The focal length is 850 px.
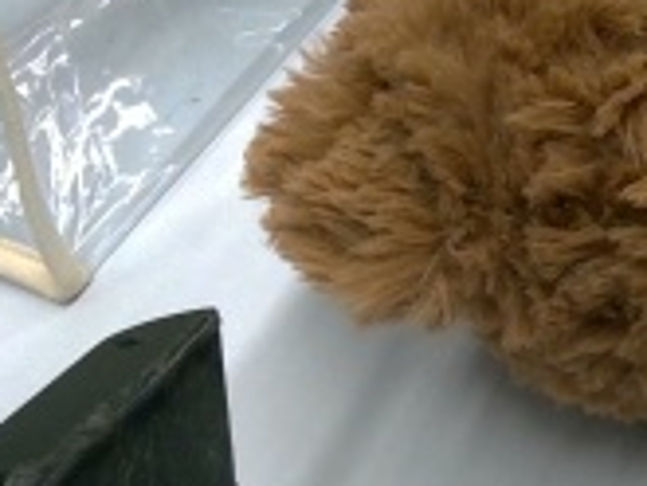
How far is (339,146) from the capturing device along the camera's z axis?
160mm

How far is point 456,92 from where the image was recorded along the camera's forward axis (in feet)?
0.459

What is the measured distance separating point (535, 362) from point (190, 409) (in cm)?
10.0

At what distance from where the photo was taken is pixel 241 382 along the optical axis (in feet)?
0.776

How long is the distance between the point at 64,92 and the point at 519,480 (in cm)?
22.7

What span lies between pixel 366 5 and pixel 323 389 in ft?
0.344

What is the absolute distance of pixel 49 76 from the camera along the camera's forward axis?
348mm

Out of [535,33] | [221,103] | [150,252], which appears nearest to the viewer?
[535,33]

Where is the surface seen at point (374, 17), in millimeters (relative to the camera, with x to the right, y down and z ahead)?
(10, -41, 158)

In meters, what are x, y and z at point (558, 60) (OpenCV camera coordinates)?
(0.036, -0.028, 0.128)

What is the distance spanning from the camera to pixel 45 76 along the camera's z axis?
34.8cm

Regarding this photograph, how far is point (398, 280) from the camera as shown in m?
0.155

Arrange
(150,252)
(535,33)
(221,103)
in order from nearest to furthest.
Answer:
1. (535,33)
2. (150,252)
3. (221,103)

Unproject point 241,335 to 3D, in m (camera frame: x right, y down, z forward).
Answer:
(-0.021, 0.026, 0.247)

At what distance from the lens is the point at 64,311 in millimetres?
269

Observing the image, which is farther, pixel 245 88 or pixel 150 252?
pixel 245 88

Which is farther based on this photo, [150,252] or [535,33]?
[150,252]

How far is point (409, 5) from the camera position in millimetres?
150

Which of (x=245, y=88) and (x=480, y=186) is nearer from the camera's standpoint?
(x=480, y=186)

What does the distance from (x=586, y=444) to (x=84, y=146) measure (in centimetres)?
20.2

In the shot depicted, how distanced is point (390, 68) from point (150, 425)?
95 millimetres

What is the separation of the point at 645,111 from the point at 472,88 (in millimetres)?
30

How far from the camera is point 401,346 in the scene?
230 millimetres
